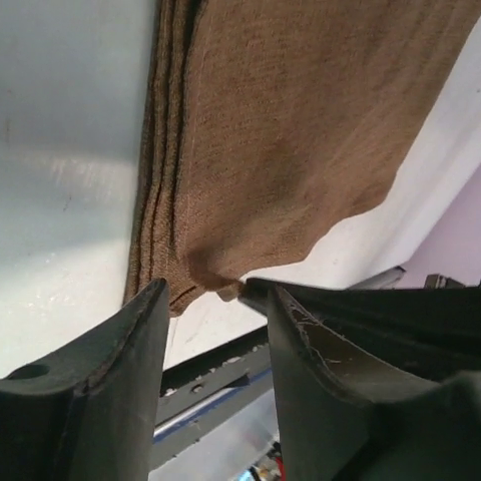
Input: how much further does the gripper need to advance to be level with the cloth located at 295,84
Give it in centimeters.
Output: Approximately 7.1 centimeters.
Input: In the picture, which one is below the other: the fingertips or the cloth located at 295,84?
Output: In the picture, the fingertips are below the cloth located at 295,84.
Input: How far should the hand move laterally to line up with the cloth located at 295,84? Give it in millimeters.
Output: Maybe 30 millimeters right.
